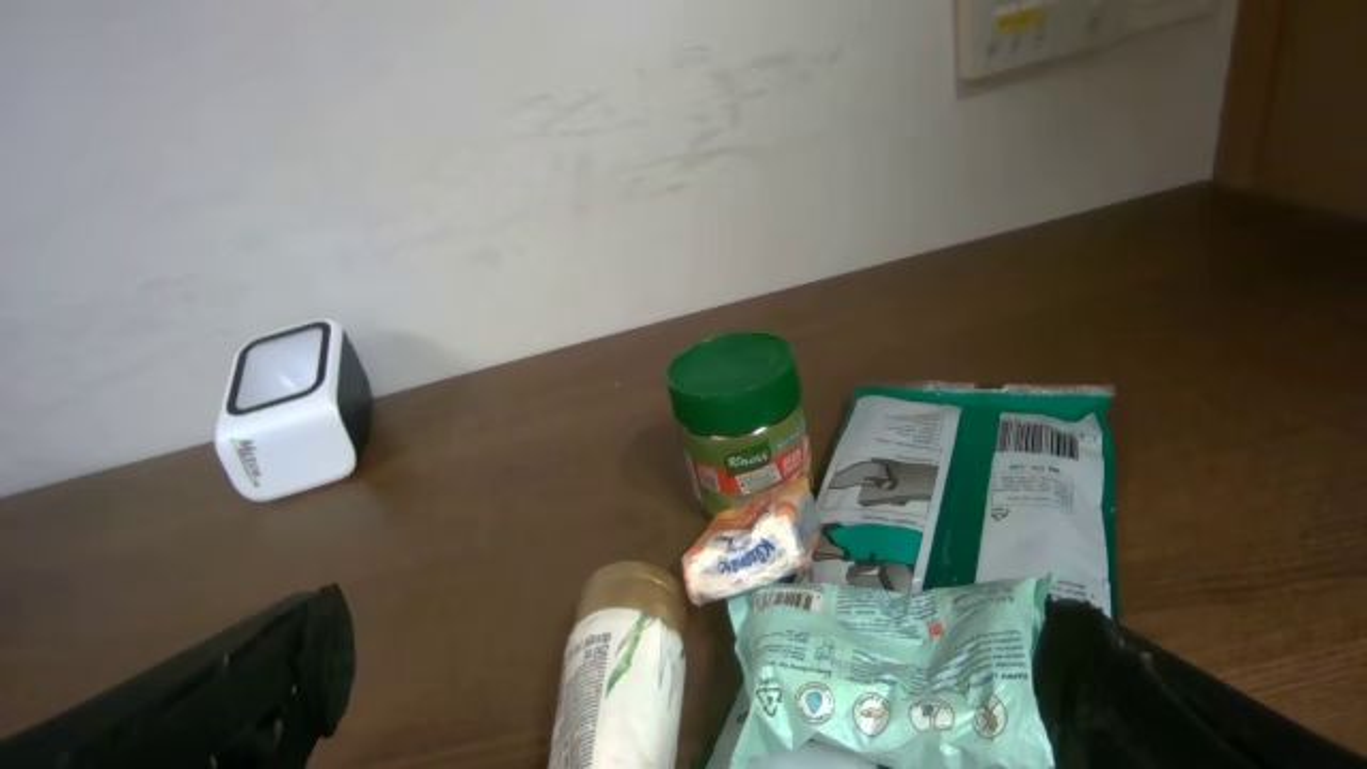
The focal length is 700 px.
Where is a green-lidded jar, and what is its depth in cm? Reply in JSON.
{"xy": [733, 377], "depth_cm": 34.0}
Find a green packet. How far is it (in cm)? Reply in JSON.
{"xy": [889, 673], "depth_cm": 23.0}
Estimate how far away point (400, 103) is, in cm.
52.3
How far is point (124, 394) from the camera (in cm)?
60.4
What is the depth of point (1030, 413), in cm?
38.0
